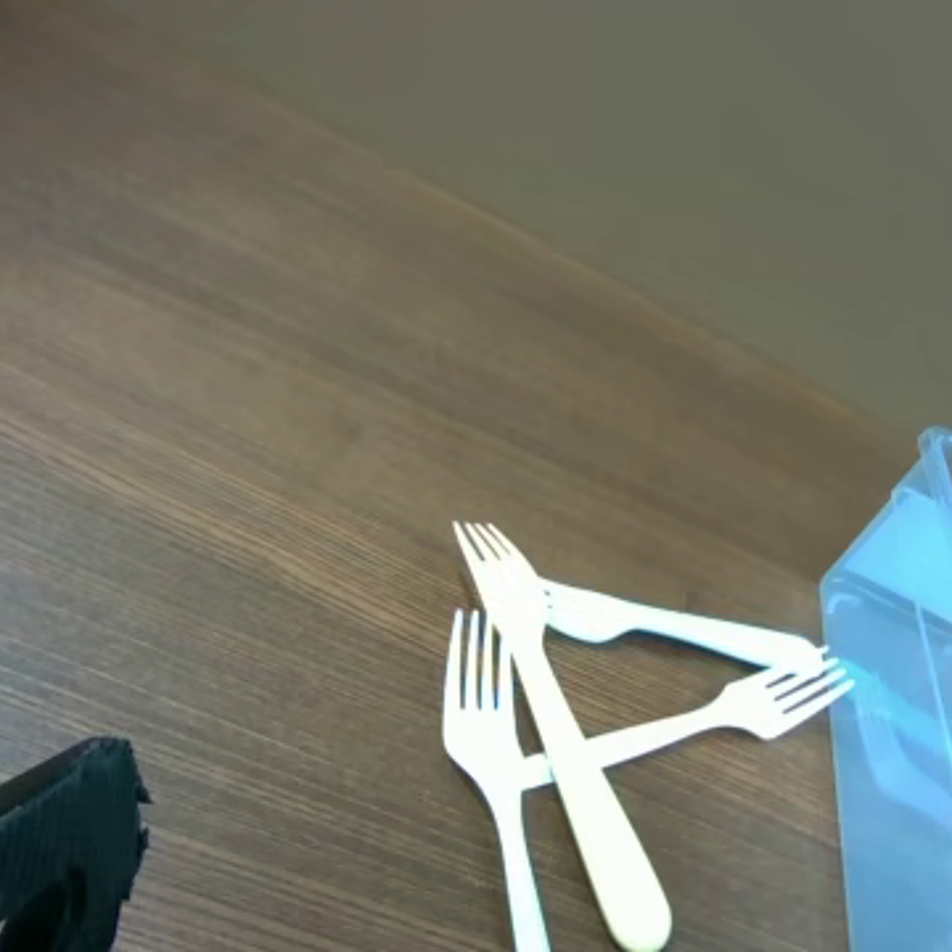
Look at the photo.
After swapping the white fork at 479,712 with the white plastic utensil at 633,900, is the white fork at 479,712 on the left or right side of the white plastic utensil at 633,900, as seen by the camera? right
Which is nearer the right edge of the frame, the white plastic utensil at 633,900 or the white fork at 479,712? the white plastic utensil
